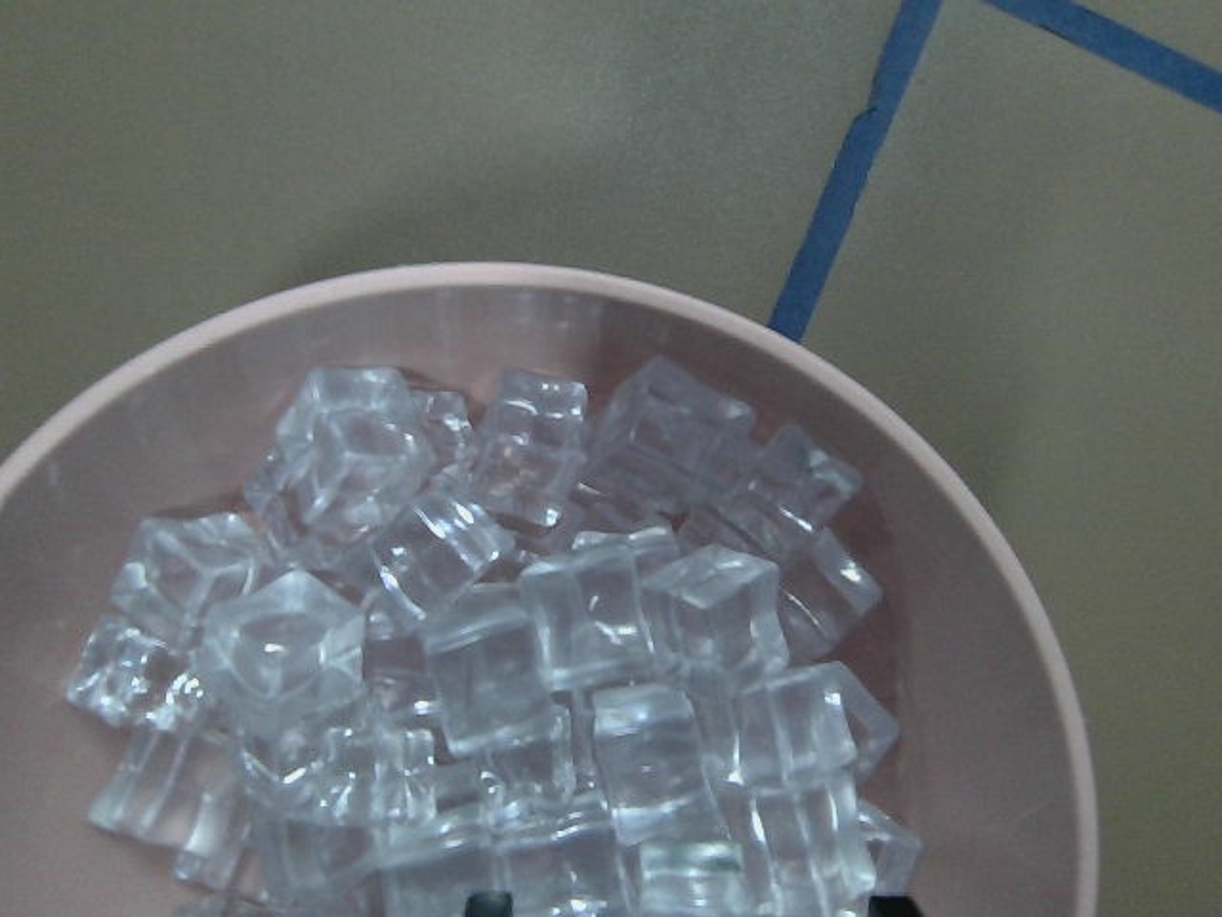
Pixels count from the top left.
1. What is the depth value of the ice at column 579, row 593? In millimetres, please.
177 millimetres
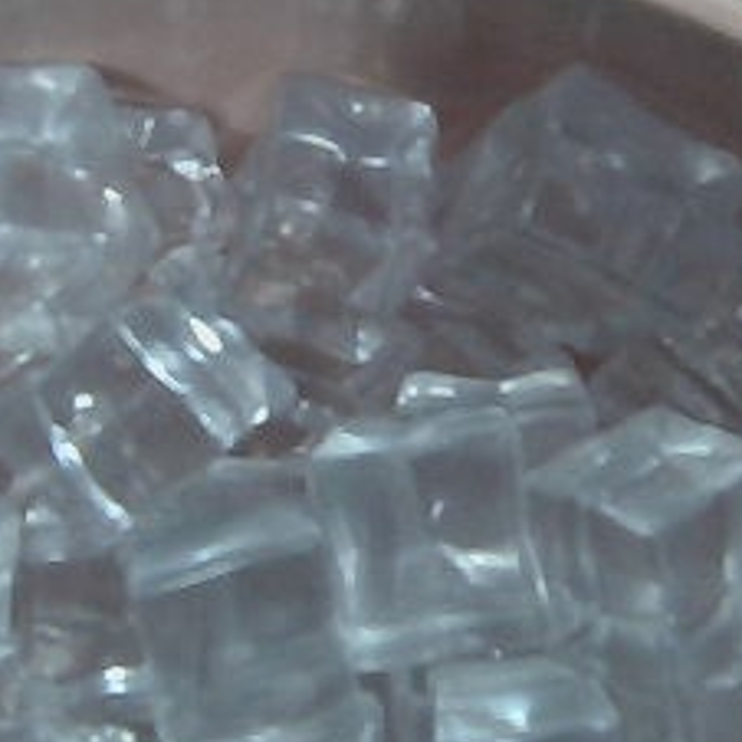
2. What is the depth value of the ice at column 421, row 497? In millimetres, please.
167 millimetres
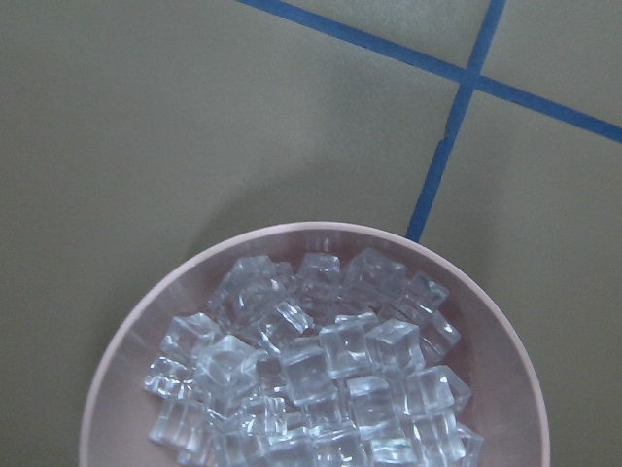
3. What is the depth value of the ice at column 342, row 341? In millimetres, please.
231 millimetres
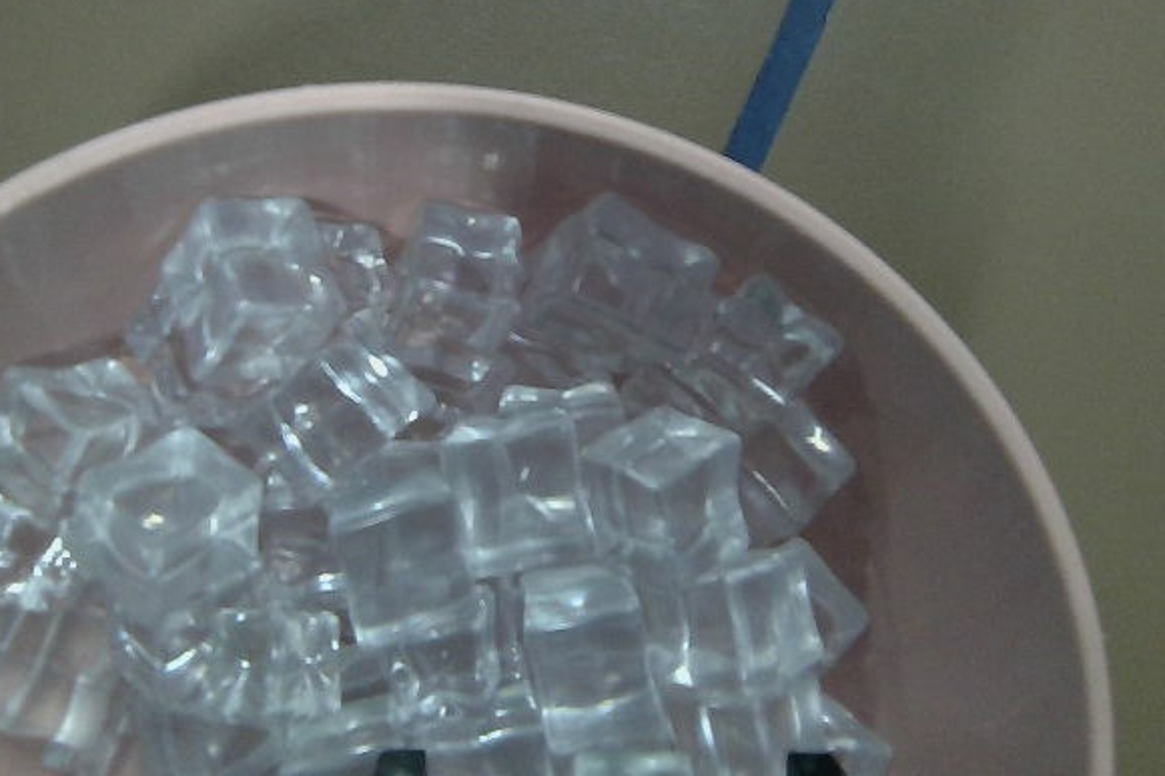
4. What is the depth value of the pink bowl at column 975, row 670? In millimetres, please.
153 millimetres
